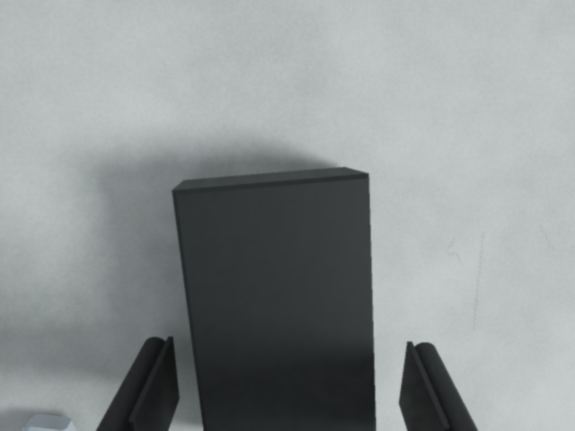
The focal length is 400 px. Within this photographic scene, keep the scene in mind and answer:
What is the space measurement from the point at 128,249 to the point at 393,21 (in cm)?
9.8

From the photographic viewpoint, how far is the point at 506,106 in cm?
11.9

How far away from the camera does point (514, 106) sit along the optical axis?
12.0 centimetres

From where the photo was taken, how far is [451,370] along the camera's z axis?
0.443 ft

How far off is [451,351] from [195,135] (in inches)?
4.27

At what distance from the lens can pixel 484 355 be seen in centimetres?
13.6

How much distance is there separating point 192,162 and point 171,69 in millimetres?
25

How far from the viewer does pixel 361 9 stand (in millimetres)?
108

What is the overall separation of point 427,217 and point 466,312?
3.7 cm

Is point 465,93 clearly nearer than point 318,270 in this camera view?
No

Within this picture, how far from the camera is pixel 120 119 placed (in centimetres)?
10.6

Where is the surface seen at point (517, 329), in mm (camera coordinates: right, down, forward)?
(79, 39, 135)

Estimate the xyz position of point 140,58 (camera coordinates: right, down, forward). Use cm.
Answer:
(-3.8, -4.1, 10.4)

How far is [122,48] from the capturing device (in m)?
0.103

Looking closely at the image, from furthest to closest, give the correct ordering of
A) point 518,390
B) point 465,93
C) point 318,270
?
1. point 518,390
2. point 465,93
3. point 318,270

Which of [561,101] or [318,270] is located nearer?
[318,270]

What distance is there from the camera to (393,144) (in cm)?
11.7
